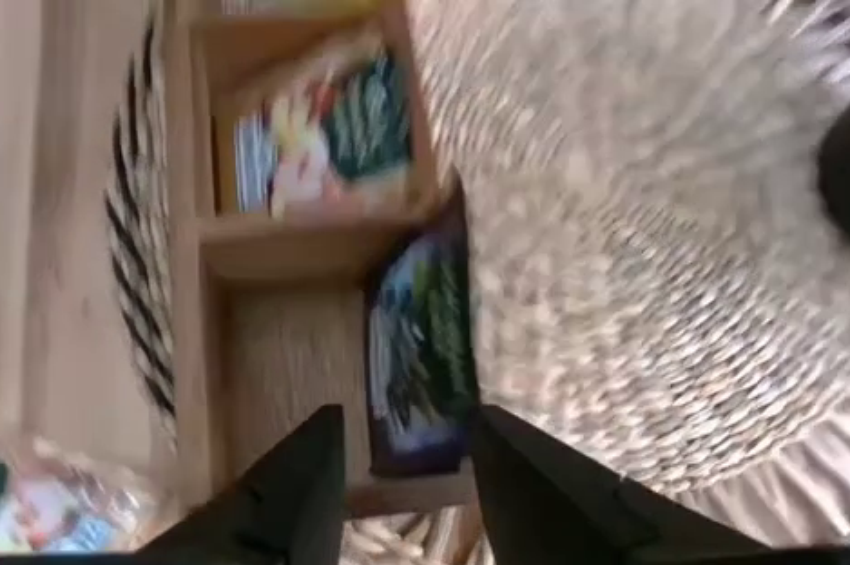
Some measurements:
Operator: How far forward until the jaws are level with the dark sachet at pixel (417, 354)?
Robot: 0.047 meters
